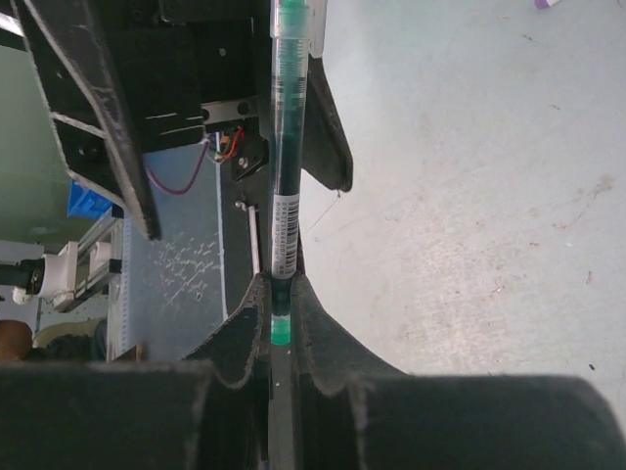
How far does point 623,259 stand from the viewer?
25.2 cm

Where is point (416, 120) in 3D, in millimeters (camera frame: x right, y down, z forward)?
(89, -99, 373)

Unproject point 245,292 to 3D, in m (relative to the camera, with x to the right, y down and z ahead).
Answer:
(-0.084, 0.070, 0.512)

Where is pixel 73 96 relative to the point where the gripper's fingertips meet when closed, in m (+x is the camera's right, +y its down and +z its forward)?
(-0.079, -0.069, 0.004)

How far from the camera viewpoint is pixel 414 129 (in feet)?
1.222

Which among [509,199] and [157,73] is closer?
[157,73]

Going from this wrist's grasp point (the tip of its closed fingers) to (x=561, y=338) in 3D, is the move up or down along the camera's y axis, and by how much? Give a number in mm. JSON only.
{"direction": "down", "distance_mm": 47}

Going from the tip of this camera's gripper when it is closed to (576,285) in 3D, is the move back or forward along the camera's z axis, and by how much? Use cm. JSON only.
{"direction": "forward", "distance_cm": 11.8}

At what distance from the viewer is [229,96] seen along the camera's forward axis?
0.662ft

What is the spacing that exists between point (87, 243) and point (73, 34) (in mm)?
1019

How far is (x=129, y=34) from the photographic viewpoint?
16.1 centimetres

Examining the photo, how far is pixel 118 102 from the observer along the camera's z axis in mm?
123

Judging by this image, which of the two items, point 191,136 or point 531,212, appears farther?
point 531,212

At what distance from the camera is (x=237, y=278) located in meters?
0.531

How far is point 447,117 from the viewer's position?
1.150 ft

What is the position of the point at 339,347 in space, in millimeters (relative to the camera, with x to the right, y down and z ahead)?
(5, 22, 84)

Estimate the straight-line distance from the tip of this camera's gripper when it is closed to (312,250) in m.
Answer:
0.296

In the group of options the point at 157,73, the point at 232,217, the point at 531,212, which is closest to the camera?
the point at 157,73

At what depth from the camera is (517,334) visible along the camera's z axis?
0.938 ft

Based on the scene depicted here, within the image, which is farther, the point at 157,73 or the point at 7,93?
the point at 7,93

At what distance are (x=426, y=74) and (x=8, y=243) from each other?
2349 mm

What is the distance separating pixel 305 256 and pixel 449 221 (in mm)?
166

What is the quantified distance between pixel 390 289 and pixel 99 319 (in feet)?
3.245

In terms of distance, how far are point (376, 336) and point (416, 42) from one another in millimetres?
264

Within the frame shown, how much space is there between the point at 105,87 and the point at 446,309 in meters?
0.279

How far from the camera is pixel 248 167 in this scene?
1.761 feet

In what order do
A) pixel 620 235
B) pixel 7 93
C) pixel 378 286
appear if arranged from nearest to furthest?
pixel 620 235
pixel 378 286
pixel 7 93
